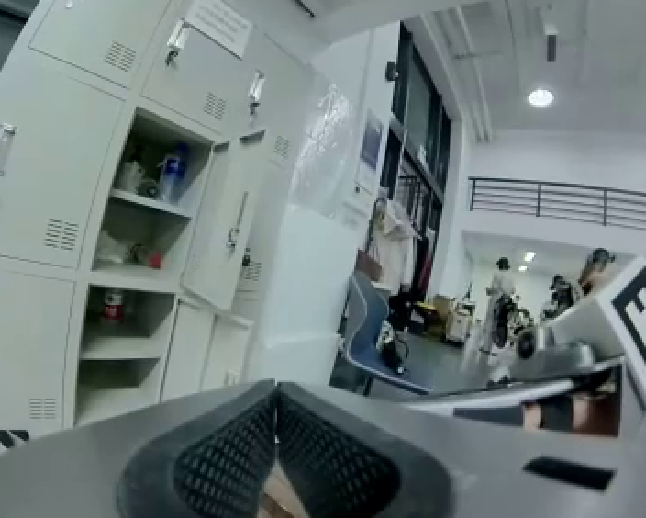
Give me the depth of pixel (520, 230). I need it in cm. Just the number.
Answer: 599.6
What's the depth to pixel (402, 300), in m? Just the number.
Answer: 3.012
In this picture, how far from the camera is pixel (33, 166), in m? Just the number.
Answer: 0.368
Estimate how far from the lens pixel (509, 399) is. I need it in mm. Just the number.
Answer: 120
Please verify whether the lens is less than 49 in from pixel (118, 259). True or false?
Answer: True
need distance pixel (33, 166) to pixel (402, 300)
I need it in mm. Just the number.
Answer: 3088
